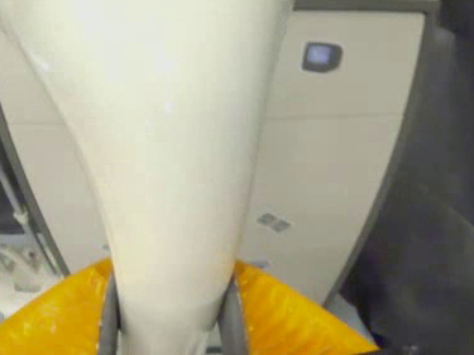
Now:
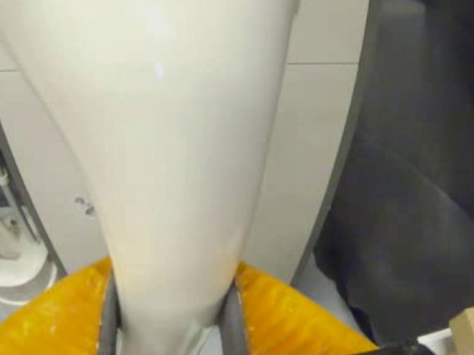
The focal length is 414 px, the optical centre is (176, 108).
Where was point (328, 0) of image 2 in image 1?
[373, 48]
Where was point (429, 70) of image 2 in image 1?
[458, 101]
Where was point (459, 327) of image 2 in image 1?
out of view
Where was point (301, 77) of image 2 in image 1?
[345, 128]
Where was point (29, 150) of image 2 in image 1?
[57, 200]
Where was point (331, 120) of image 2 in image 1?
[371, 168]
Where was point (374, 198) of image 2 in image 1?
[399, 227]
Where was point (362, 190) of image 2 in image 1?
[386, 218]
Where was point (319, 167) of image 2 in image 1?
[355, 211]
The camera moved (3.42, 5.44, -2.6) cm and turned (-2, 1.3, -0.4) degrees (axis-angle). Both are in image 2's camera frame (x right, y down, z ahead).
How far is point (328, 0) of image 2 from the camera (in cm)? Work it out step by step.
Match in image 1: (373, 48)
Lens distortion: too large to triangulate
Depth by eye ≈ 41.3 cm
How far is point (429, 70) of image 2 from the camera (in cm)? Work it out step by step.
Match in image 1: (458, 101)
Lens distortion: too large to triangulate
Depth by eye ≈ 73.2 cm
